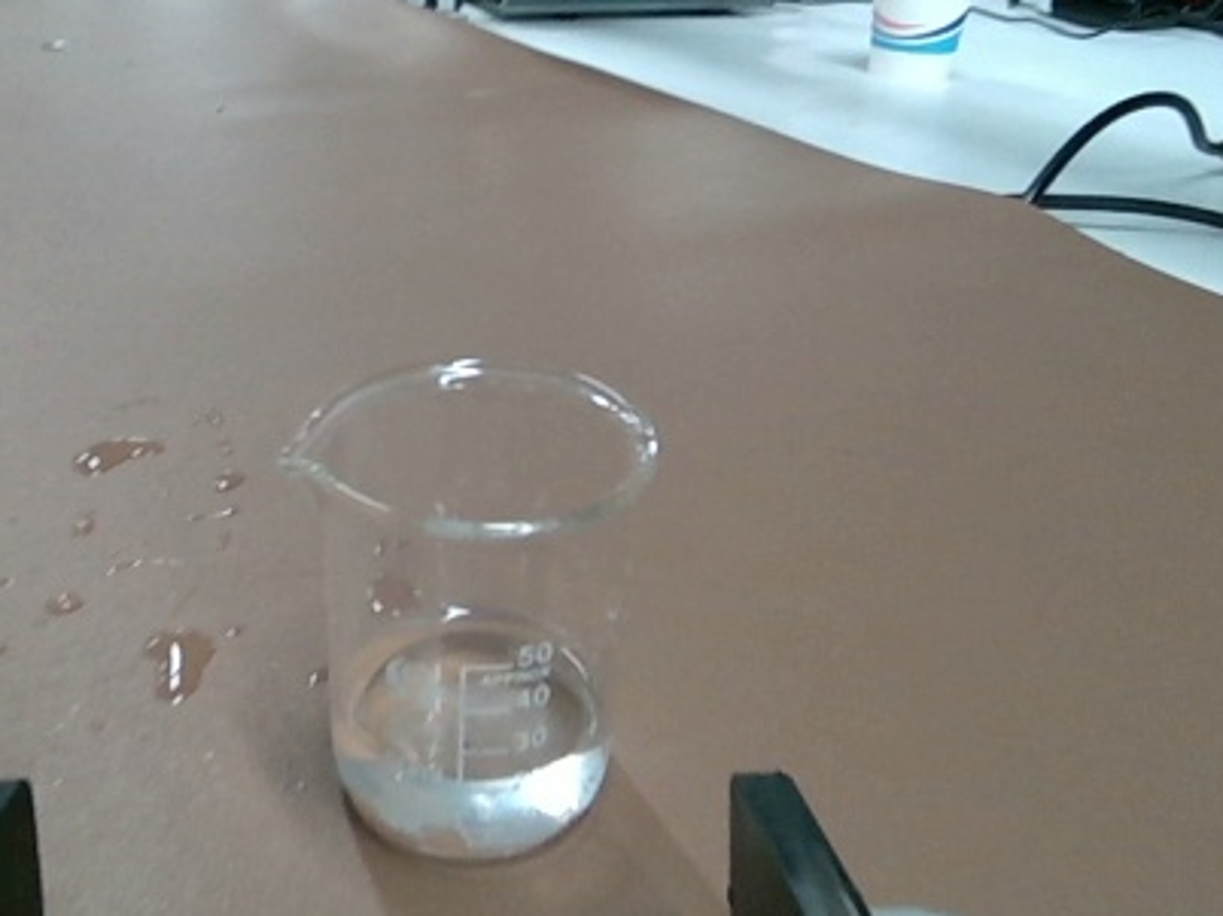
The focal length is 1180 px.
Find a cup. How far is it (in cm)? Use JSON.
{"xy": [476, 485], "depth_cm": 19.7}
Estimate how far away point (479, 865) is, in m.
0.176
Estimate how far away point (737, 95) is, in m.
0.698
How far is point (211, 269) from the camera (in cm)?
39.3
